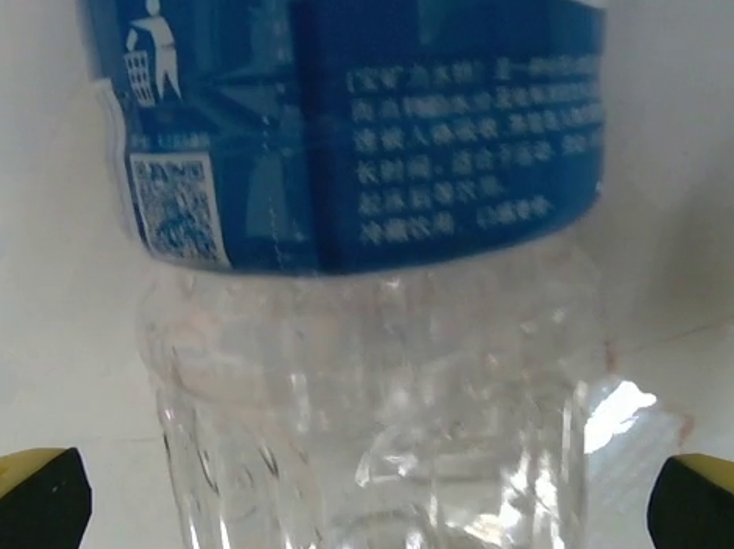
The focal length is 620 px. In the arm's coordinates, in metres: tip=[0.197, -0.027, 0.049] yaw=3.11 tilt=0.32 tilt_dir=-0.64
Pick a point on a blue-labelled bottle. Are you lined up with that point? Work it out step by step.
Blue-labelled bottle: pixel (317, 379)
Spot straight below the gripper: (409, 391)
Error right in the image: about -0.018 m
Error up in the image: about 0.000 m
Image right, in the arm's axes = (cos(yaw), sin(yaw)) = (cos(3.11), sin(3.11)) = (-1.000, 0.032)
Image up, in the arm's axes = (-sin(yaw), cos(yaw)) = (-0.032, -1.000)
Move = error right * image right + error up * image up = -0.018 * (-1.000, 0.032) + 0.000 * (-0.032, -1.000) = (0.018, -0.001) m
Target = tip + move = (0.197, -0.027) + (0.018, -0.001) = (0.215, -0.028) m
Length of the move = sqrt(0.018^2 + (-0.001)^2) = 0.018 m
Lined up (within 0.02 m)? 0.018 < 0.02, so yes
